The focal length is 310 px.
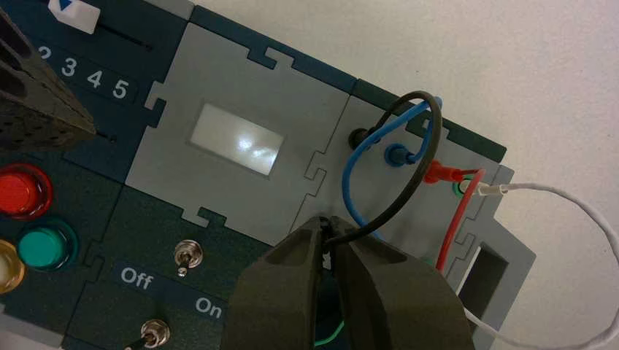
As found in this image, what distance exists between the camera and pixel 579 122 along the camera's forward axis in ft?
0.885

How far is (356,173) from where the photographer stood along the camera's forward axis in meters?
0.179

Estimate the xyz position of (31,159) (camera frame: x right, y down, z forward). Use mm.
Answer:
(-154, -8, 172)

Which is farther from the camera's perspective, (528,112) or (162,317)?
(528,112)

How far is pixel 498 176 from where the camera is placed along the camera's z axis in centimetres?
18.3

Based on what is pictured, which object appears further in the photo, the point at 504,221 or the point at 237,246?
the point at 504,221

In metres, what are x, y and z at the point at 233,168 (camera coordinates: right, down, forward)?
(-0.042, -0.003, 0.177)

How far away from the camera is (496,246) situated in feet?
0.610

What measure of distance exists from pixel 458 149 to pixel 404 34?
0.418ft

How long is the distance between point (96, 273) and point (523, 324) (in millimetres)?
348

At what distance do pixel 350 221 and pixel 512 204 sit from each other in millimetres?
182

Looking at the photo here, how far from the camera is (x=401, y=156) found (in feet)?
0.566

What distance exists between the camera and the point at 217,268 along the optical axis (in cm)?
18.1

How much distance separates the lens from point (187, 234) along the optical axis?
0.179 m

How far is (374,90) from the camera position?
0.576 feet

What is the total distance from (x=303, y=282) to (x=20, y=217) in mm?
185

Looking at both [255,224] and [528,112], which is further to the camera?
[528,112]
